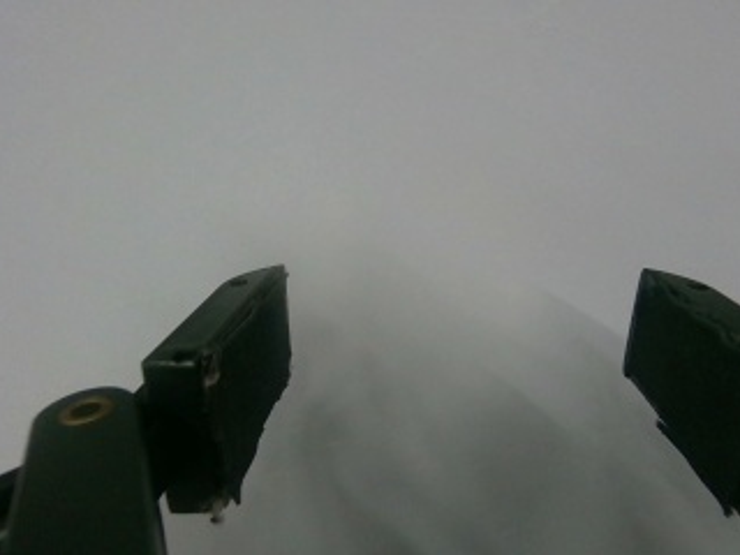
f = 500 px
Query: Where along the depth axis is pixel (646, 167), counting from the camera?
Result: Its depth is about 184 millimetres.
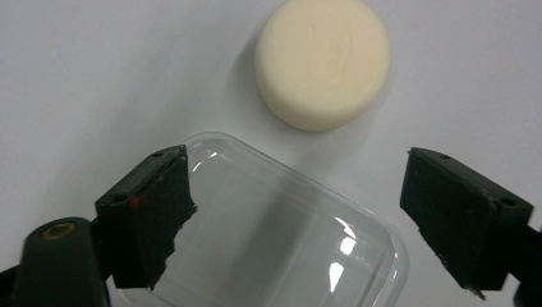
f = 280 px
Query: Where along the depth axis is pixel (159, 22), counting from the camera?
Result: Its depth is about 166 millimetres.
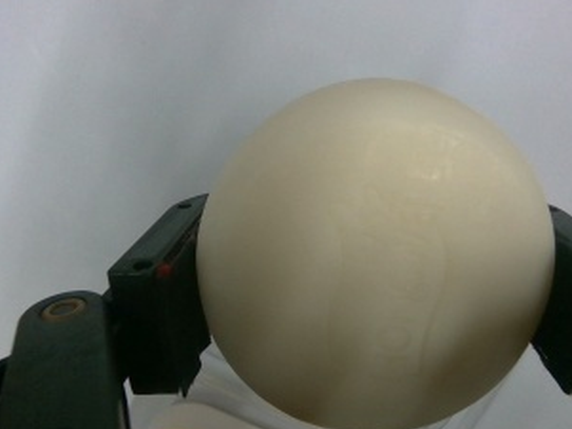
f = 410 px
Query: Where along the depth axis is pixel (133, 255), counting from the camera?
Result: Its depth is about 77 millimetres.
